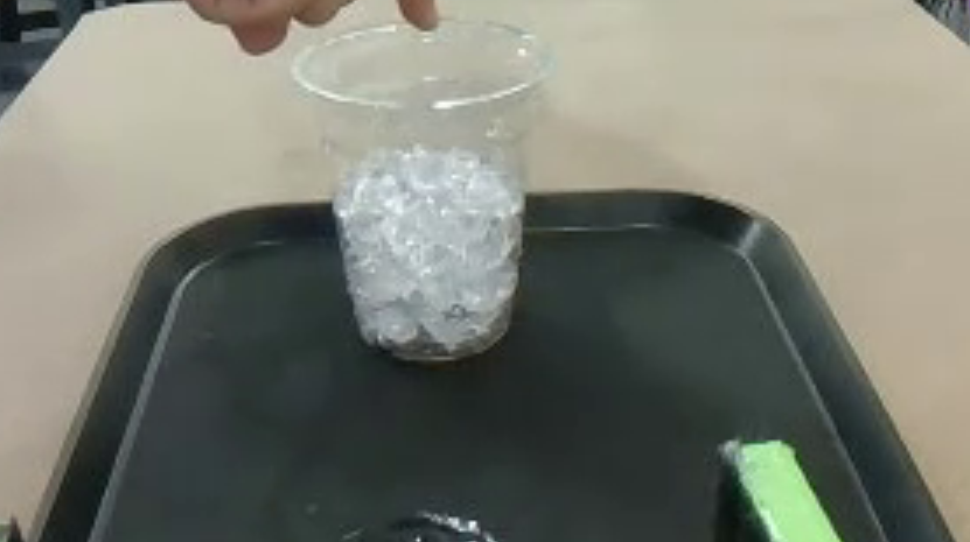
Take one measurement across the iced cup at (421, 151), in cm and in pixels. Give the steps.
True size: about 12.4 cm
Endpoints: (421, 33), (421, 358)
Size in pixels = 358 - 33 = 325 px
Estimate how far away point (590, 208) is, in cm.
54.5
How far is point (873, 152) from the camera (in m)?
0.595
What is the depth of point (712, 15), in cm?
80.4
